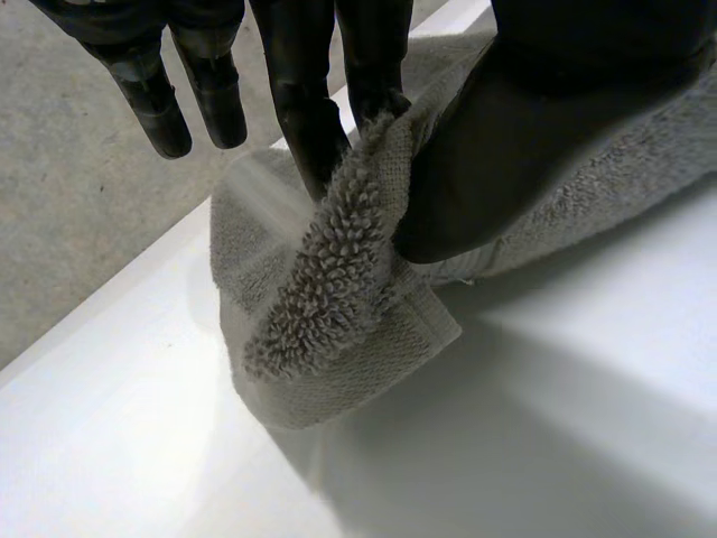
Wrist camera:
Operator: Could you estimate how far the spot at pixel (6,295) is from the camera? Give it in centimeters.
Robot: 58.0 cm or so.
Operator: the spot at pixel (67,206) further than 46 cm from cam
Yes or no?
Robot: Yes.
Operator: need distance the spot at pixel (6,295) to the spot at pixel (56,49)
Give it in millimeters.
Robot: That's roughly 324 mm.
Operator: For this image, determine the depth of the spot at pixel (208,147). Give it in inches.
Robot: It's about 26.0 in away.
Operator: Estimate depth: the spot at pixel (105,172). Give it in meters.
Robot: Looks like 0.602 m.
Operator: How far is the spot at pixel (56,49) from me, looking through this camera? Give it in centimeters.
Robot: 54.6 cm.
